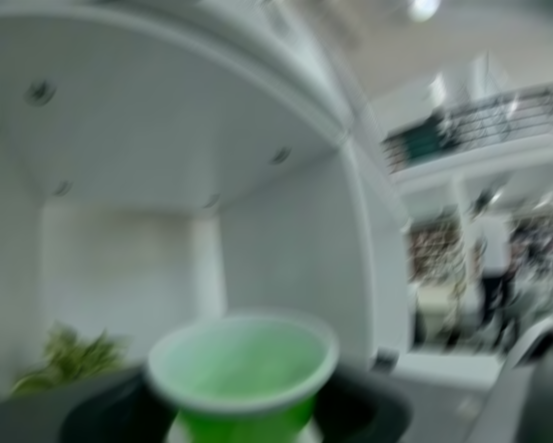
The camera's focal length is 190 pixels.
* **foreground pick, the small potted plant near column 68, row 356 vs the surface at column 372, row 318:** The small potted plant near column 68, row 356
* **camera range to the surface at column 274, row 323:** 84 mm
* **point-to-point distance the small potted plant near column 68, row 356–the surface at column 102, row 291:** 187 mm
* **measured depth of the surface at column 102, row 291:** 203 mm
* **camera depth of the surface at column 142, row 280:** 253 mm
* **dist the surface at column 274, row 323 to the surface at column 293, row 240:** 128 mm
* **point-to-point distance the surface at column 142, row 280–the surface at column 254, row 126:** 281 mm
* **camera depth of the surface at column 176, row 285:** 294 mm
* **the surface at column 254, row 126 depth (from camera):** 141 mm
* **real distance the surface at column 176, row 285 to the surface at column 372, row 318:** 299 mm
